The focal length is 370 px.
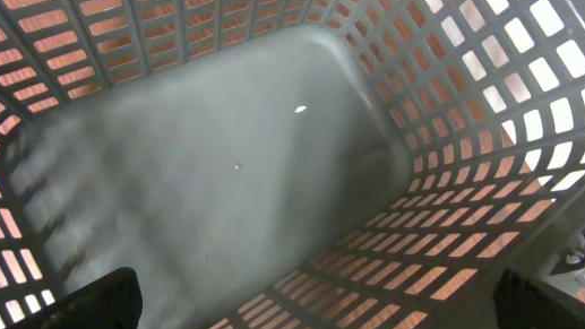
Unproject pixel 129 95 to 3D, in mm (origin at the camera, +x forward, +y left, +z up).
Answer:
(346, 149, 64)

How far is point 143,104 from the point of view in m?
0.348

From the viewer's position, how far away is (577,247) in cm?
14.8

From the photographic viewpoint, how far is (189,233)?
33.4 cm

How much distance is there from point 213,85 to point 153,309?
21.0 centimetres

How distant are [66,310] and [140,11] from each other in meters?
0.250

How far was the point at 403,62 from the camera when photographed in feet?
1.168

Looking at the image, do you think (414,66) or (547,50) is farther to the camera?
(414,66)

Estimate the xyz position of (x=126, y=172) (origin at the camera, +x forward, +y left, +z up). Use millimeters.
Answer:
(332, 146, -7)

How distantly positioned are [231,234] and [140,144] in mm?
116

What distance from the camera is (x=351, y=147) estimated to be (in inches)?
15.49

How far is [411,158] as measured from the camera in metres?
0.394

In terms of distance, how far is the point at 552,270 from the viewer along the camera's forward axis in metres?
0.145

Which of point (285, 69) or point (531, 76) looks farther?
point (285, 69)

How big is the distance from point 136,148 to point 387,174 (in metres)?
0.253

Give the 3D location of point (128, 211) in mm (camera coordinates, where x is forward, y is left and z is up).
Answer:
(326, 141, -41)

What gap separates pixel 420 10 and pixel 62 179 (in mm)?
336

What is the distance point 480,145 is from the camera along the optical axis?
0.321m

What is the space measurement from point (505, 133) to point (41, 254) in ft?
1.280

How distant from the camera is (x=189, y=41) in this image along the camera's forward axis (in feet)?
1.086
